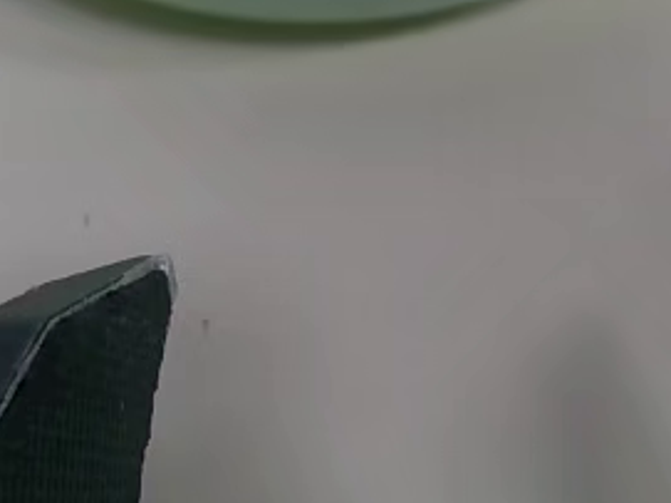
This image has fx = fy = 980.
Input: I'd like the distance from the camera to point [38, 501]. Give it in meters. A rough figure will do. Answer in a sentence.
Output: The estimated depth of point [38, 501] from the camera is 0.07 m.
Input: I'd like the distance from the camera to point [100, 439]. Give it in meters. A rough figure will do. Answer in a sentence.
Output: The estimated depth of point [100, 439] from the camera is 0.08 m.
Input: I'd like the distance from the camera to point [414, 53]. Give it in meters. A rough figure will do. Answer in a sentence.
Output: The estimated depth of point [414, 53] from the camera is 0.21 m.
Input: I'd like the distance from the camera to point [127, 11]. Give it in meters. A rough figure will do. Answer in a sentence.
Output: The estimated depth of point [127, 11] from the camera is 0.22 m.
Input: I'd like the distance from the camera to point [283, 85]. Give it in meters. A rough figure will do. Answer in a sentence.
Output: The estimated depth of point [283, 85] from the camera is 0.20 m.
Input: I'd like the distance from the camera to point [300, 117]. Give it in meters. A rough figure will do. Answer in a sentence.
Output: The estimated depth of point [300, 117] from the camera is 0.20 m.
